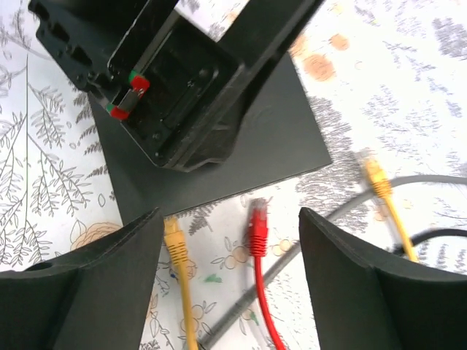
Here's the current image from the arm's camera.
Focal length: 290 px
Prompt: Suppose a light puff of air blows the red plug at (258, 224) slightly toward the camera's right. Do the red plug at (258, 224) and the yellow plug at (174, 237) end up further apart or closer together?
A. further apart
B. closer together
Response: A.

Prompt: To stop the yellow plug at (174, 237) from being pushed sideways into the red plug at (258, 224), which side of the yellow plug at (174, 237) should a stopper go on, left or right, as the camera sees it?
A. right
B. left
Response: A.

